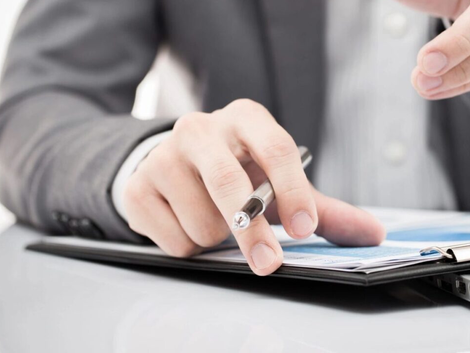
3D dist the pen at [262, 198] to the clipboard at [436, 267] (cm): 9.9
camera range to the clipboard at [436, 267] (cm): 46.0
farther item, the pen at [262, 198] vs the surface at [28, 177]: surface at [28, 177]
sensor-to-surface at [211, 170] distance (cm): 52.0
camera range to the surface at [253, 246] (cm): 48.0
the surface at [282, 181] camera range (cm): 51.0
